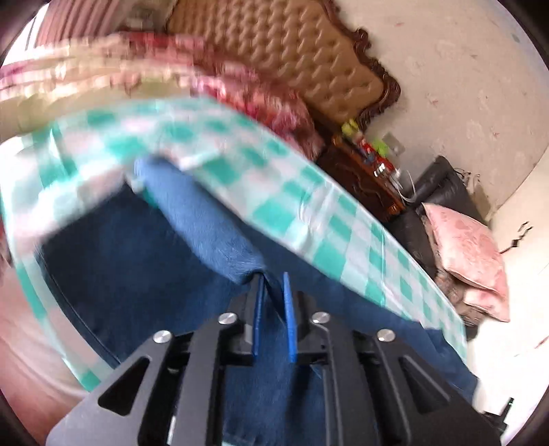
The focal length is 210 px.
What depth would a depth sensor at the camera report for the jeans at column 164, row 268, in inches? No need to be exact. Tell me briefly.

Estimated at 7 inches.

Is the surface at column 122, row 78 farther from the camera than the tufted tan headboard at column 291, row 59? Write 1 for yes and 0 for no.

0

Give me the depth of the surface at column 136, row 176. (Unit: inches) No need to be exact. Tell me briefly.

Close to 9 inches.

I need to know: is the surface at column 411, row 204 over 29 inches from the camera? Write 1 for yes and 0 for no.

1

Let me check the distance from the tufted tan headboard at column 291, row 59 to the jeans at column 164, row 268. (Unit: inches) No need to be exact. Tell me briefly.

Roughly 59 inches.

Please report the distance between the lens and the surface at column 315, row 168. (Unit: inches) No need to be exact. Tell me briefly.

Its depth is about 21 inches.

At what distance from the camera does the surface at column 267, row 167 appear, in inches? No need to be exact. Tell me briefly.

It's about 16 inches away.

Tell me if the surface at column 299, row 307 is nearer to the camera than 2 inches. Write 1 for yes and 0 for no.

0

